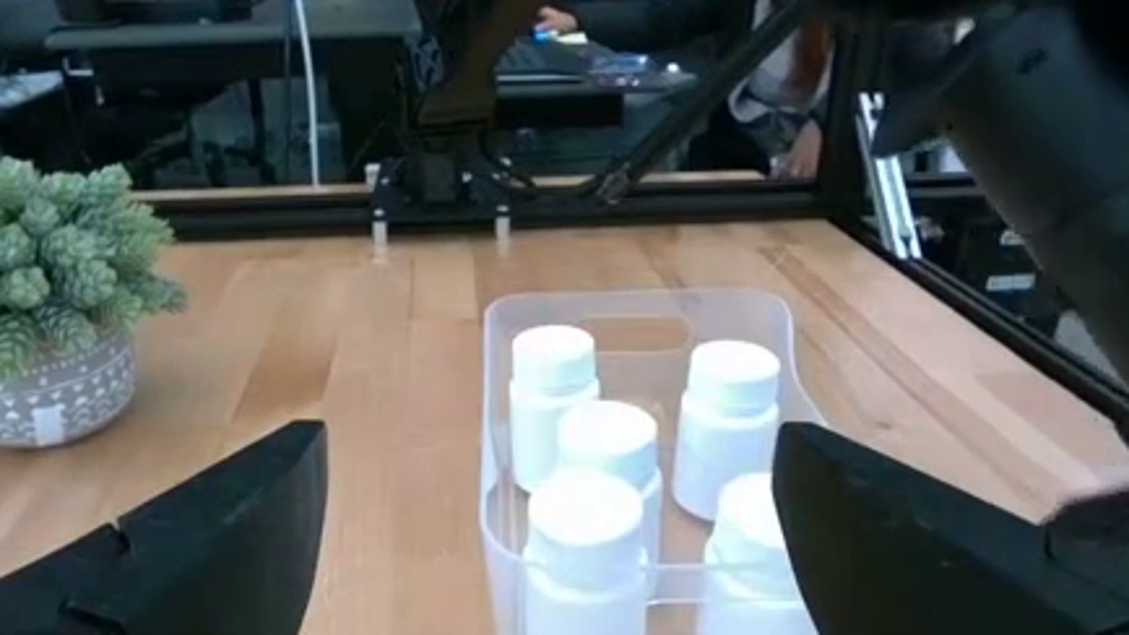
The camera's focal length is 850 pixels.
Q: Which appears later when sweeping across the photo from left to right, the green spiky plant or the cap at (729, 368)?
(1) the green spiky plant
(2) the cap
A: (2) the cap
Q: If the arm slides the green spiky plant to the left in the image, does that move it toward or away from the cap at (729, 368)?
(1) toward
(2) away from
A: (2) away from
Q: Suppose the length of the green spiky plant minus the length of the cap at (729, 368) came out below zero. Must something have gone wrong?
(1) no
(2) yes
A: (2) yes
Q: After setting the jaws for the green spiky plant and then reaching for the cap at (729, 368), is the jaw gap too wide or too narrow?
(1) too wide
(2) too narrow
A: (1) too wide
